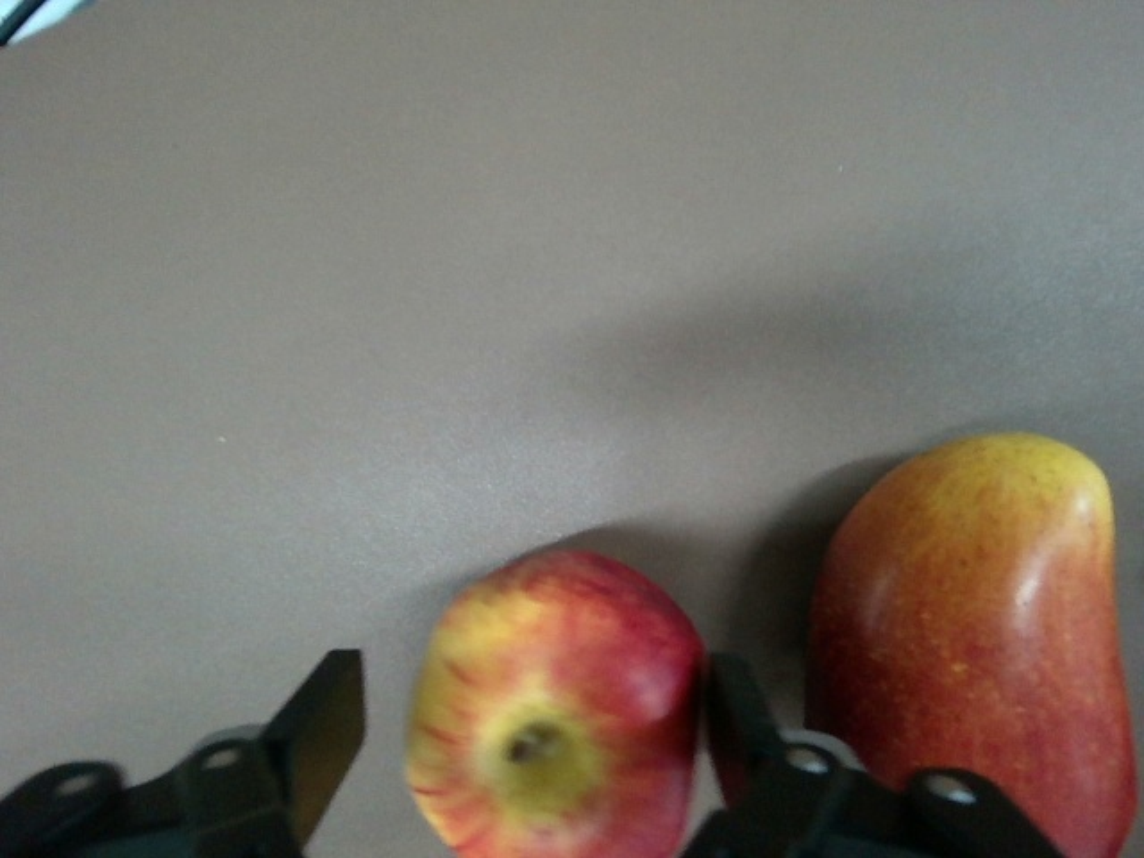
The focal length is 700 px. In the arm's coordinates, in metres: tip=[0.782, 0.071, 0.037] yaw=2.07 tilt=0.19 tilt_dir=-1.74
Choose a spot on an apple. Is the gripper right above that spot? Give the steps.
Apple: pixel (555, 731)
Going straight down, the gripper lands at: (534, 698)
Offset right in the image ≈ 0.010 m
Offset up in the image ≈ 0.001 m
Image right, in the arm's axes = (cos(yaw), sin(yaw)) = (cos(2.07), sin(2.07)) = (-0.479, 0.878)
Image up, in the arm's axes = (-sin(yaw), cos(yaw)) = (-0.878, -0.479)
Move = offset right * image right + offset up * image up = 0.010 * (-0.479, 0.878) + 0.001 * (-0.878, -0.479) = (-0.006, 0.008) m
Target = tip + move = (0.782, 0.071) + (-0.006, 0.008) = (0.776, 0.079) m
Length of the move = sqrt((-0.006)^2 + 0.008^2) = 0.010 m
Lined up (within 0.02 m)? 0.010 < 0.02, so yes
